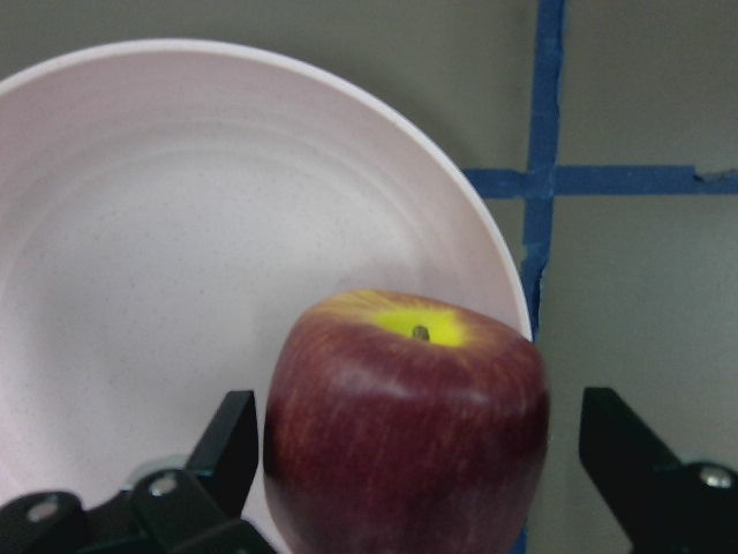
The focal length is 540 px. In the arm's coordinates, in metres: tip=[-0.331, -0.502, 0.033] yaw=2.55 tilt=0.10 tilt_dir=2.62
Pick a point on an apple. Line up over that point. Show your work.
Apple: pixel (406, 429)
Spot straight below the gripper: (417, 406)
Gap right in the picture ≈ -0.009 m
Gap up in the picture ≈ 0.015 m, after correcting for the viewing angle (in raw pixels, the point is below the landing spot)
Picture right, in the arm's axes = (cos(yaw), sin(yaw)) = (cos(2.55), sin(2.55)) = (-0.830, 0.558)
Picture up, in the arm's axes = (-sin(yaw), cos(yaw)) = (-0.558, -0.830)
Move = gap right × picture right + gap up × picture up = -0.009 × (-0.830, 0.558) + 0.015 × (-0.558, -0.830) = (-0.001, -0.017) m
Target = tip + move = (-0.331, -0.502) + (-0.001, -0.017) = (-0.332, -0.519) m
Distance to move = √((-0.001)² + (-0.017)²) = 0.017 m
Lined up already (within 0.02 m)? 0.017 < 0.02, so yes
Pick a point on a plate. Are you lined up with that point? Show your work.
Plate: pixel (198, 187)
Spot straight below the gripper: (417, 406)
Gap right in the picture ≈ -0.064 m
Gap up in the picture ≈ 0.063 m
Picture right, in the arm's axes = (cos(yaw), sin(yaw)) = (cos(2.55), sin(2.55)) = (-0.830, 0.558)
Picture up, in the arm's axes = (-sin(yaw), cos(yaw)) = (-0.558, -0.830)
Move = gap right × picture right + gap up × picture up = -0.064 × (-0.830, 0.558) + 0.063 × (-0.558, -0.830) = (0.018, -0.088) m
Target = tip + move = (-0.331, -0.502) + (0.018, -0.088) = (-0.313, -0.590) m
Distance to move = √(0.018² + (-0.088)²) = 0.090 m
Lined up (within 0.02 m)? 0.090 ≥ 0.02, so no
